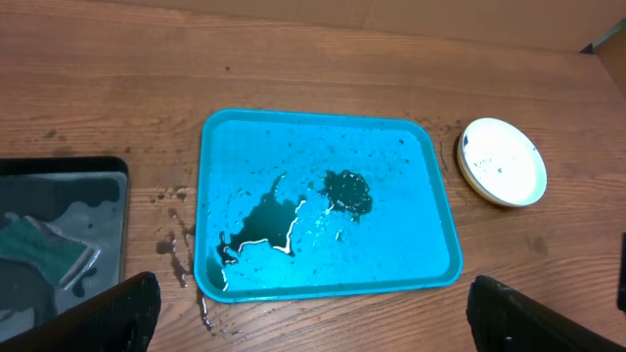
### Should the TCP slide left or right to align with the green sponge near (44, 248)?
[A] left [B] right
[A]

### How far to go forward till I'm level with the green sponge near (44, 248)?
[A] 6.0 centimeters [B] 9.5 centimeters [C] 24.0 centimeters [D] 15.1 centimeters
[C]

### I need the approach-axis distance from the fingertips to the black tray near (122, 198).
[A] 31.1 centimeters [B] 7.8 centimeters [C] 12.3 centimeters [D] 19.6 centimeters
[A]

### Exercise: find the lateral displacement from the fingertips to the black tray near (122, 198).
[A] right: 26.6 centimeters [B] left: 26.6 centimeters
[B]

